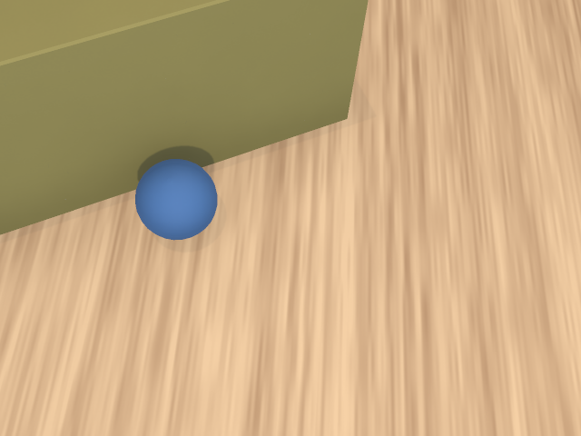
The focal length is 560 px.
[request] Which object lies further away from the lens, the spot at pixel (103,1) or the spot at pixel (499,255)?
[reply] spot at pixel (499,255)
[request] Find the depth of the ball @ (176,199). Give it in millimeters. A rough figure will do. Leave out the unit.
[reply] 224
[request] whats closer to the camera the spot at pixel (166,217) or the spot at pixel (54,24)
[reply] spot at pixel (54,24)
